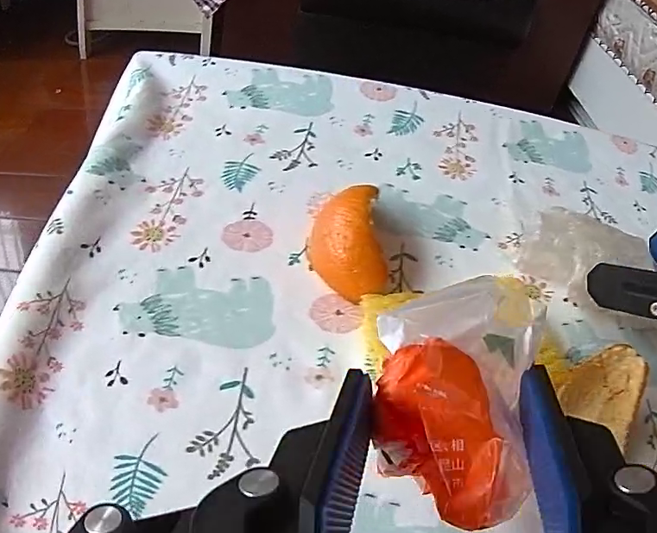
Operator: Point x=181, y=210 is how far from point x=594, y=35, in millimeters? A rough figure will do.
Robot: roughly 1312mm
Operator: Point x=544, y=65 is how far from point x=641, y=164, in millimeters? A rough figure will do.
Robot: roughly 1049mm
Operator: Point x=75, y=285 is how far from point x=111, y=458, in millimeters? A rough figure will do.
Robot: roughly 78mm
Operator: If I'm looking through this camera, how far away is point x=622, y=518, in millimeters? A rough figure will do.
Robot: roughly 65mm
